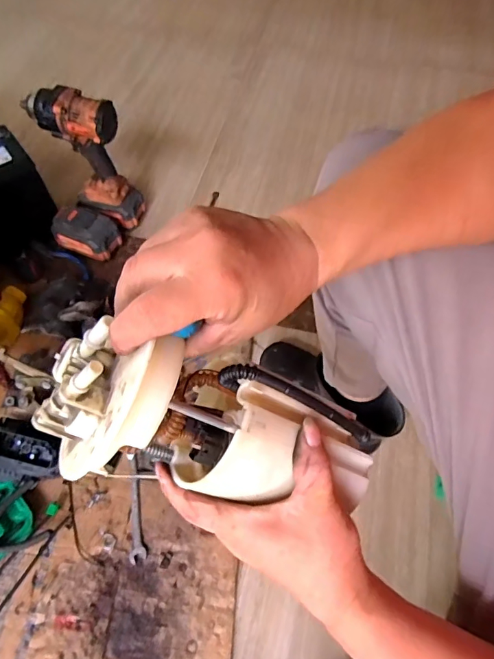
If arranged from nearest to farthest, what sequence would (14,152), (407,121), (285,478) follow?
(285,478)
(14,152)
(407,121)

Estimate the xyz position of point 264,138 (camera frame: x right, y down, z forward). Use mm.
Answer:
(50, -543, 1267)

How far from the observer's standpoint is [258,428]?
0.282 meters

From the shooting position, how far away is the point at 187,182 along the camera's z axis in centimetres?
127.3

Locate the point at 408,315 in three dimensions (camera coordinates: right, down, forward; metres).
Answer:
(0.135, -0.012, 0.371)

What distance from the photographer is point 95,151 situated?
34.16 inches

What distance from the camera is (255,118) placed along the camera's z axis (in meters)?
1.252

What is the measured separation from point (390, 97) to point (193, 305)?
157.6cm

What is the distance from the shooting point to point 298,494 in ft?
0.936

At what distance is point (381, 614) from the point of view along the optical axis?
27.5 cm

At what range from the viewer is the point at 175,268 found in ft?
0.784

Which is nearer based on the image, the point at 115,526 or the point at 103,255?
the point at 115,526

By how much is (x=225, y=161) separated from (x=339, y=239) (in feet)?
3.479

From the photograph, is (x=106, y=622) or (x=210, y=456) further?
(x=106, y=622)

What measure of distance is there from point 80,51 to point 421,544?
1580 mm

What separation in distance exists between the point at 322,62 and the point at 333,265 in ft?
4.605

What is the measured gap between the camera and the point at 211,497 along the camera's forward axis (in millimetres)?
304

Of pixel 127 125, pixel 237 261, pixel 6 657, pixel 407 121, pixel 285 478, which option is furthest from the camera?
pixel 407 121

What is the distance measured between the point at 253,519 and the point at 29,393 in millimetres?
596

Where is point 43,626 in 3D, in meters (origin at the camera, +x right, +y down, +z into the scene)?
(-0.287, 0.419, 0.629)

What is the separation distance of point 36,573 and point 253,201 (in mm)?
1040

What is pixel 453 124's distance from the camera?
0.946 ft

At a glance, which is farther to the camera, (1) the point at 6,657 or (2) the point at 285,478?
(1) the point at 6,657
